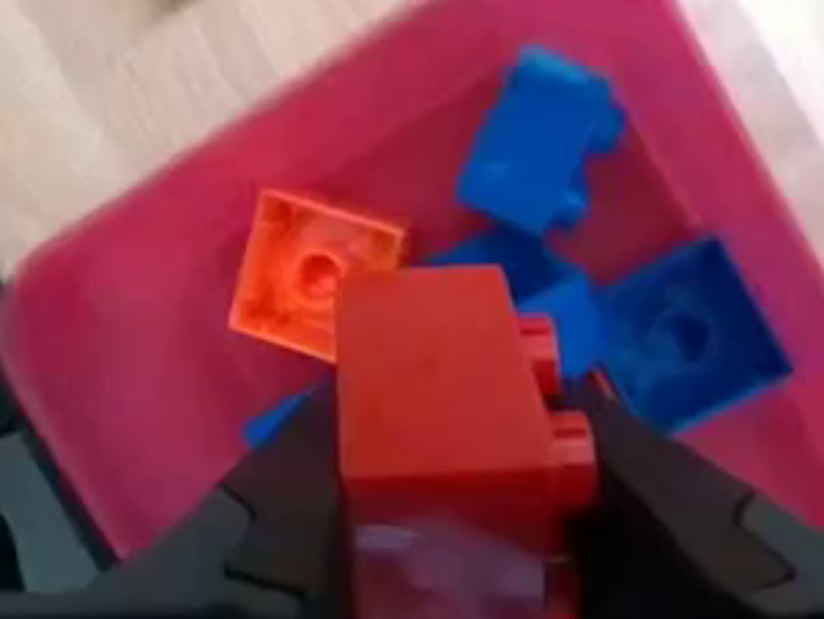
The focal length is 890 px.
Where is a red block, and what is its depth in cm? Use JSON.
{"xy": [466, 461], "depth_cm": 7.9}
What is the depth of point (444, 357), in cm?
9.0
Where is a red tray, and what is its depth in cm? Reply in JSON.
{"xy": [138, 379], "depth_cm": 21.8}
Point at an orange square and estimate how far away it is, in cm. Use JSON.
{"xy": [316, 242], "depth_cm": 18.6}
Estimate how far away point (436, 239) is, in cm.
19.7
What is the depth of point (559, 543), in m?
0.084
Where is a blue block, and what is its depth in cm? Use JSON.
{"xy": [559, 119], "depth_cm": 15.9}
